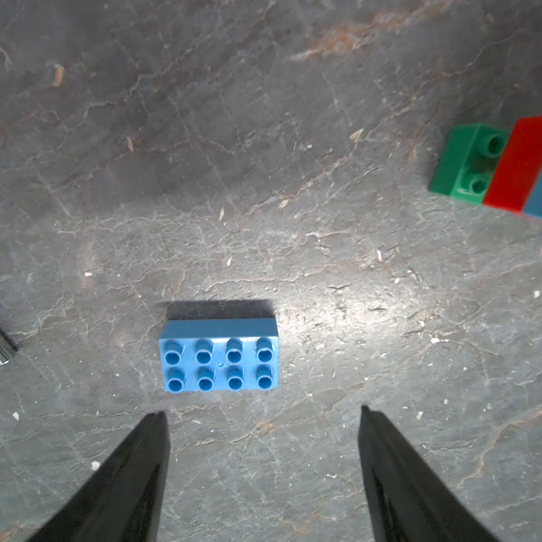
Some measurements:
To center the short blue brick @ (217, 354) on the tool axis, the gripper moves 23 millimeters to the left and 26 millimeters down.
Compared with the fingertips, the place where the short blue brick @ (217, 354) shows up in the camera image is higher.
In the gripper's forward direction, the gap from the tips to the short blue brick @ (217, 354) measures 63 millimeters.
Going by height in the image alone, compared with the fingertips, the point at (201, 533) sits lower.
